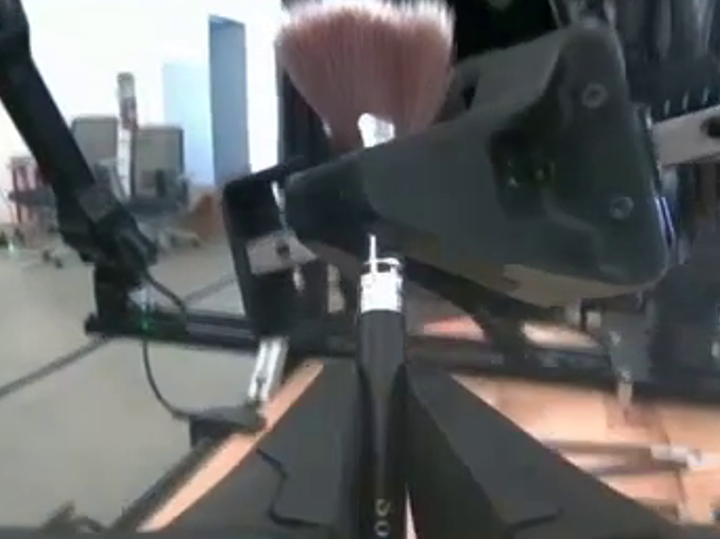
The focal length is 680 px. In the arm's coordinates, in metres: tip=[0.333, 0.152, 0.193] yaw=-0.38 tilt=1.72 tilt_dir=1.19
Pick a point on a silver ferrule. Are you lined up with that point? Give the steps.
Silver ferrule: at (376, 288)
Going straight down, the gripper lands at: (382, 393)
Offset right in the picture ≈ -0.001 m
Offset up in the picture ≈ 0.005 m
Picture right, in the arm's axes = (cos(yaw), sin(yaw)) = (cos(-0.38), sin(-0.38)) = (0.929, -0.371)
Picture up, in the arm's axes = (-sin(yaw), cos(yaw)) = (0.371, 0.929)
Move = offset right · picture right + offset up · picture up = -0.001 · (0.929, -0.371) + 0.005 · (0.371, 0.929) = (0.001, 0.005) m
New position = tip + move = (0.333, 0.152) + (0.001, 0.005) = (0.334, 0.157) m
Distance to move = √(0.001² + 0.005²) = 0.005 m
Lined up (within 0.02 m)? 0.005 < 0.02, so yes
